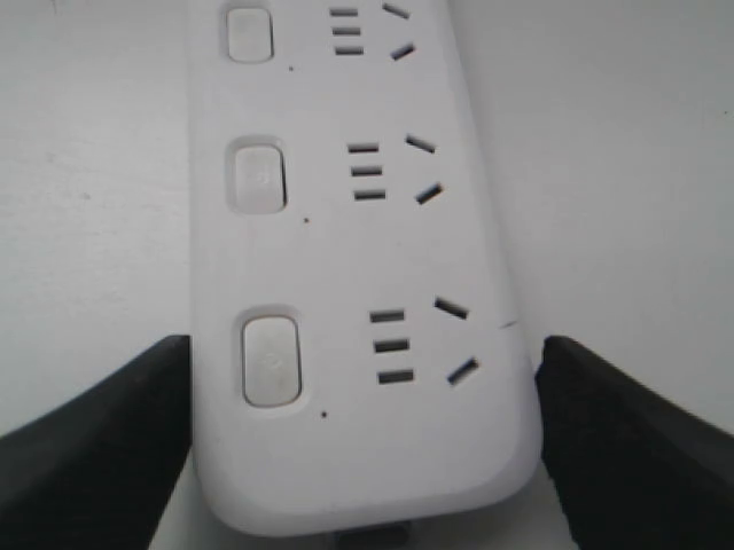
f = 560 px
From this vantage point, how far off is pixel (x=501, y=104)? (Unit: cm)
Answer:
17.9 cm
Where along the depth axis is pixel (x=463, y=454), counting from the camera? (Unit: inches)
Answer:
4.4 in
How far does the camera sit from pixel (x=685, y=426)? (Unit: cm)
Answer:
8.2 cm
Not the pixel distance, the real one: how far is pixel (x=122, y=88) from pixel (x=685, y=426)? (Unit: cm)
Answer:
16.1 cm
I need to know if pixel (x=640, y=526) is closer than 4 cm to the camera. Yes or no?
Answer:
No
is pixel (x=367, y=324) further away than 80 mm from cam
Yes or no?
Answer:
Yes
